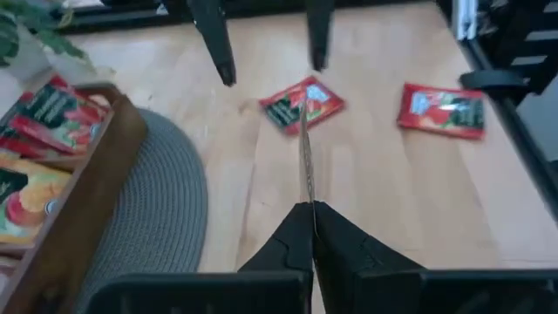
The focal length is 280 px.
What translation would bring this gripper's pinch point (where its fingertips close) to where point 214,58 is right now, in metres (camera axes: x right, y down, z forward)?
(-0.039, -0.063, 0.012)

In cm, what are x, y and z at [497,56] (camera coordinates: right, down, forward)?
(35.6, -17.1, 46.0)

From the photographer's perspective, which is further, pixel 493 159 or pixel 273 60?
pixel 273 60

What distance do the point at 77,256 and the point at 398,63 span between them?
1.230 ft

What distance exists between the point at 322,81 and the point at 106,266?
0.28 meters

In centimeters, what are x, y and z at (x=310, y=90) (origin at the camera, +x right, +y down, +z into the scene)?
(3.3, -7.9, 32.0)

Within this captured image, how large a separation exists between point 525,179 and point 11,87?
2.127 feet

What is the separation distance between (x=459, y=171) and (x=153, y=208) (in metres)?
0.27

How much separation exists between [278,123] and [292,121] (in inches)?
0.58

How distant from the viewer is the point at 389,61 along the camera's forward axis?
0.34m

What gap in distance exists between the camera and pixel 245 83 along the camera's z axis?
1.158ft

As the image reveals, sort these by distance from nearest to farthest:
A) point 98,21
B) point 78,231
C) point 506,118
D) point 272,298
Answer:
1. point 272,298
2. point 78,231
3. point 506,118
4. point 98,21

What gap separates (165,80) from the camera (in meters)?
0.38

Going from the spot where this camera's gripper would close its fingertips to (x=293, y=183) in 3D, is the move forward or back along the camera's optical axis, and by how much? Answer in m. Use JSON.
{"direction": "forward", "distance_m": 0.143}

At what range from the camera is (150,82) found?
0.38m

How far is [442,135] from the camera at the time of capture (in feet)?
0.86

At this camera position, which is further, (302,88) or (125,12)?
(125,12)

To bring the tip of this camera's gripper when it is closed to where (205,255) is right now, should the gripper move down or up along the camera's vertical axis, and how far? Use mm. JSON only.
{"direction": "down", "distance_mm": 56}

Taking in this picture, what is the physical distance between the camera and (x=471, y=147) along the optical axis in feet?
0.82

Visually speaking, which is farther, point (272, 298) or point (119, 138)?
point (119, 138)

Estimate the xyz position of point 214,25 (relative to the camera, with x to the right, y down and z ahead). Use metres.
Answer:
(-0.029, -0.058, 0.121)

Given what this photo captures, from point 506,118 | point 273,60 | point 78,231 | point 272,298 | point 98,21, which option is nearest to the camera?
point 272,298

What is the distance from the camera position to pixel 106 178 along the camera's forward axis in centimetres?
25.5

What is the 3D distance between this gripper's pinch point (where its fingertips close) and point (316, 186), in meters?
0.14

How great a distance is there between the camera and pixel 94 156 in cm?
24.1

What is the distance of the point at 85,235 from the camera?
0.745 feet

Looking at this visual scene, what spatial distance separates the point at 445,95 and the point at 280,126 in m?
0.17
